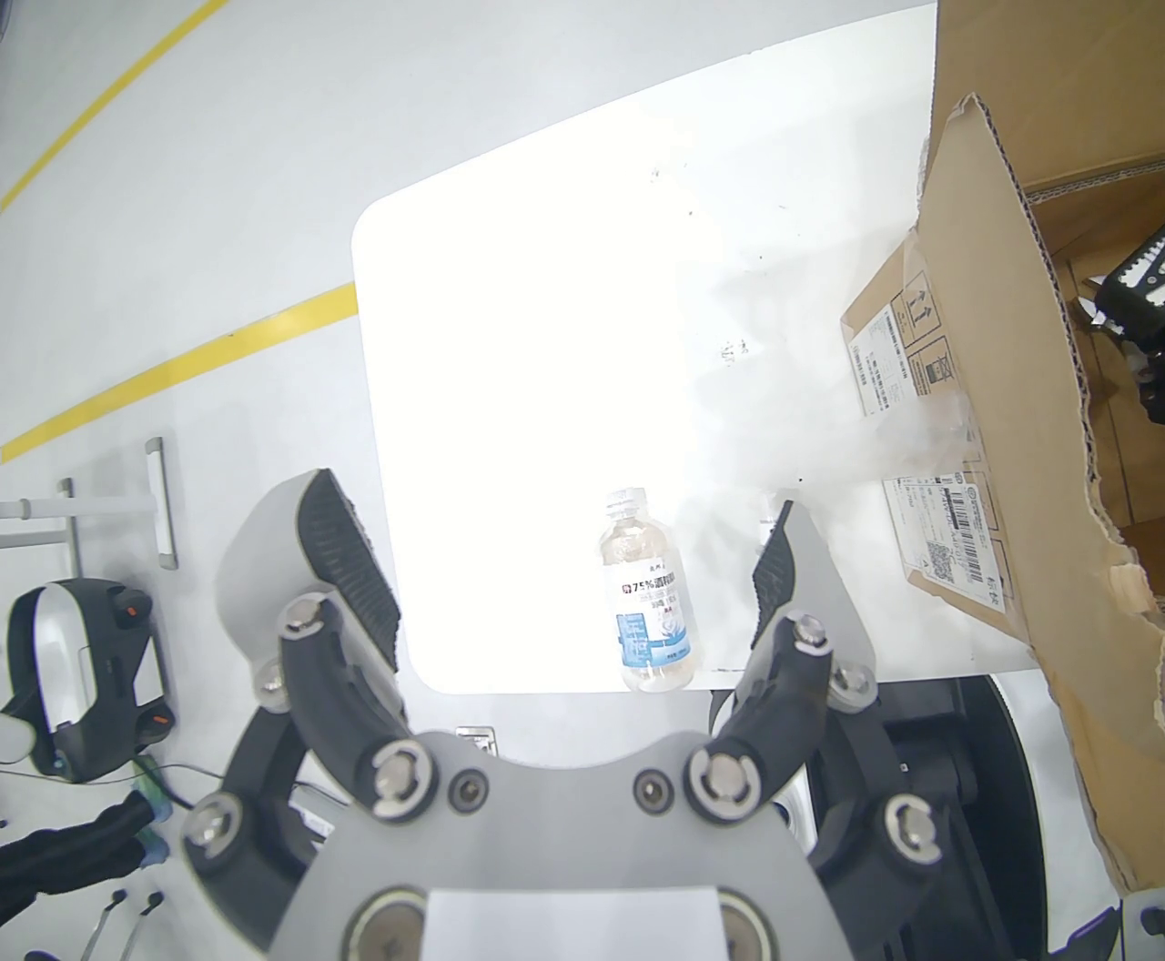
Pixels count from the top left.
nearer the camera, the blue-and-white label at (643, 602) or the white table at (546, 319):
blue-and-white label
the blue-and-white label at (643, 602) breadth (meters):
0.057
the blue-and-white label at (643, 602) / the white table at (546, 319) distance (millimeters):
300
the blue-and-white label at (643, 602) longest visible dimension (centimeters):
9.0
